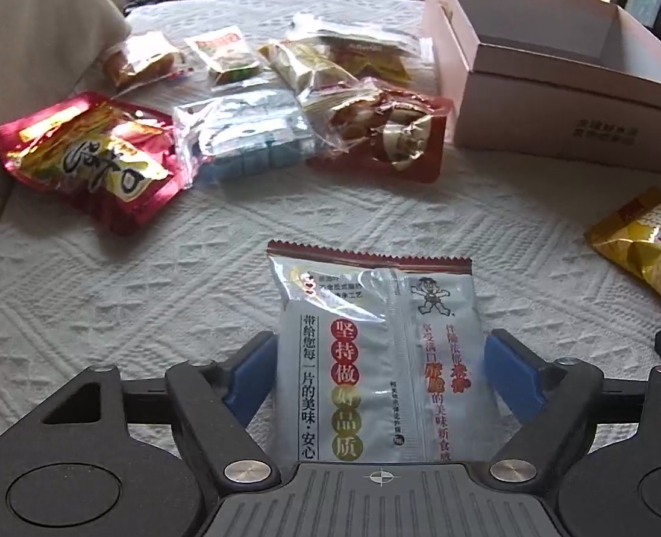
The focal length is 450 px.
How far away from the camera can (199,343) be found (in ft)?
0.553

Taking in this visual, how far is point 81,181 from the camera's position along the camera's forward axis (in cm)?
20.1

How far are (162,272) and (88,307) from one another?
0.038 meters

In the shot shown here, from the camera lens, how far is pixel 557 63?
0.203m

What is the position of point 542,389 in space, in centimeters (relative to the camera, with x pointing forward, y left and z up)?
(9.5, -4.9, -2.9)

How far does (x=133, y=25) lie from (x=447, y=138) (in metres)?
0.331

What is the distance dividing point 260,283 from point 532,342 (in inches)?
4.55

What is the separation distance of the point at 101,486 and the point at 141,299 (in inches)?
5.19

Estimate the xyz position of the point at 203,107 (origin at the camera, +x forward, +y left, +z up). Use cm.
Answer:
(25.3, 7.8, 9.5)

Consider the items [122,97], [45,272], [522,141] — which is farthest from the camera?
[122,97]

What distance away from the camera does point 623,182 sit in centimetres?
24.0

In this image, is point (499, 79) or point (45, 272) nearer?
point (45, 272)

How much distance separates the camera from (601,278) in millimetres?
192

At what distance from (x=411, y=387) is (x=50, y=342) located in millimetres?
145

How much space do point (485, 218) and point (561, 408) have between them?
0.155 metres

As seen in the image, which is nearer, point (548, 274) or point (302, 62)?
point (548, 274)

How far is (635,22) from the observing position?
29.1 cm

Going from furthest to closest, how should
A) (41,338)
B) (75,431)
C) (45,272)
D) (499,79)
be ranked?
(499,79)
(45,272)
(41,338)
(75,431)

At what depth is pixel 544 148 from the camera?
0.245m

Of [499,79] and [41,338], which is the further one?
[499,79]

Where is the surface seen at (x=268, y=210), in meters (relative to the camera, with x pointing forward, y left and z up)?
(0.214, 0.030, 0.027)

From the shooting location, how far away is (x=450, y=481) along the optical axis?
0.197 feet

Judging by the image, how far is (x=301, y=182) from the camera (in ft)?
0.743
